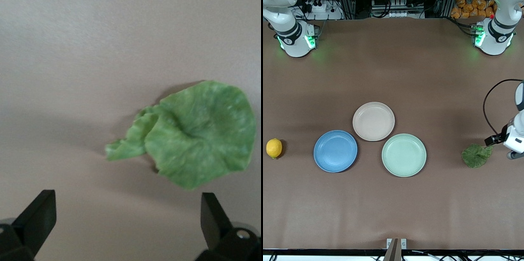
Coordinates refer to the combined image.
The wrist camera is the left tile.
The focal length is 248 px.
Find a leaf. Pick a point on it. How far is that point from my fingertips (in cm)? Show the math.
Where the fingertips would meet: at (128, 204), depth ≈ 16.4 cm
Leaf: at (193, 134), depth ≈ 24.7 cm
Ahead = object depth - fingertip depth = 24.7 - 16.4 = 8.3 cm
Right of the fingertips ≈ 5.9 cm
Down from the fingertips ≈ -3.9 cm
Total distance = sqrt(ahead^2 + right^2 + down^2) = sqrt(8.3^2 + 5.9^2 + (-3.9)^2) = 10.9 cm
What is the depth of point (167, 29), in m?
0.231
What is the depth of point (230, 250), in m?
0.092
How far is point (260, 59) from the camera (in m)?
0.238
